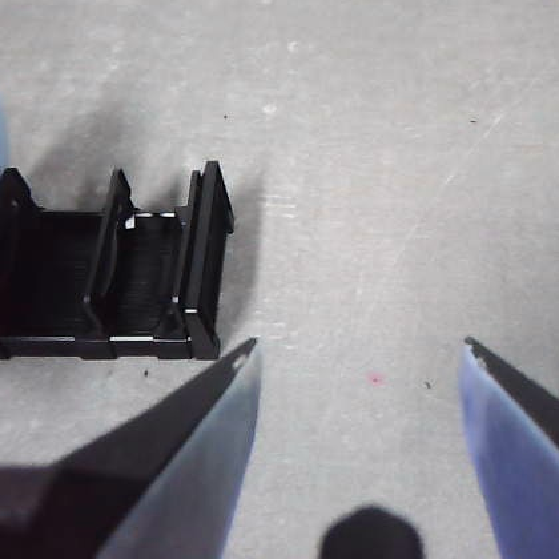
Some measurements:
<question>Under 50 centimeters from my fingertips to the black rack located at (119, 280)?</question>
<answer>Yes</answer>
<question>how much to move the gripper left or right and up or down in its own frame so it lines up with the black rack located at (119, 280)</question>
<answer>17.7 centimeters to the left, 11.6 centimeters down</answer>
